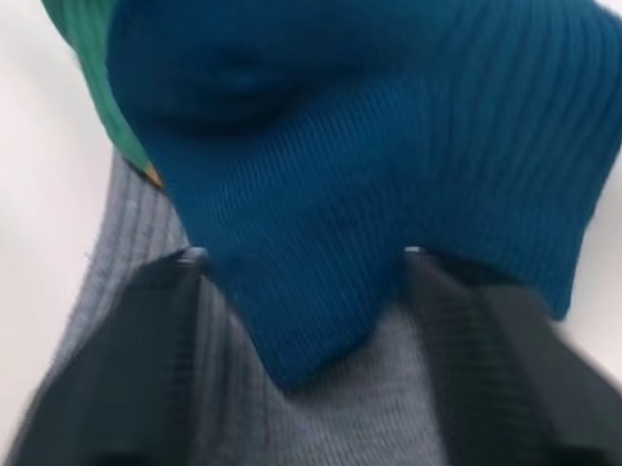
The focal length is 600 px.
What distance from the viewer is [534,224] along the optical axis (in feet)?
0.363

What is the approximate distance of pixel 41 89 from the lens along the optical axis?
14.3 centimetres

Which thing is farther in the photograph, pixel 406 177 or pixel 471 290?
pixel 406 177

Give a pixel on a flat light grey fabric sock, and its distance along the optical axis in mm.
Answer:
(307, 453), 91 mm

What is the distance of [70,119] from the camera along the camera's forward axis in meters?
0.138

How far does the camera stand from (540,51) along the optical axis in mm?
105

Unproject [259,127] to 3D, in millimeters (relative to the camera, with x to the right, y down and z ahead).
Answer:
(-9, -18, 99)

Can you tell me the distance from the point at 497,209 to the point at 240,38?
2.05 inches

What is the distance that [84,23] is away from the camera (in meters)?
0.123

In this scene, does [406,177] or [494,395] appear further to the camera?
[406,177]

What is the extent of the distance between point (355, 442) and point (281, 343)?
0.061 ft

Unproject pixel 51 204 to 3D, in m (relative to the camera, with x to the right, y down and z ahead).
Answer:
(-0.056, -0.006, 0.123)

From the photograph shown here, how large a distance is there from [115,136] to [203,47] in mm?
39

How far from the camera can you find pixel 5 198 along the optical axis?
12.5cm

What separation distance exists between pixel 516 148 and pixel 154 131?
63mm

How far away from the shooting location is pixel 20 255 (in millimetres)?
116

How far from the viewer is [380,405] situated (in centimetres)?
9.7
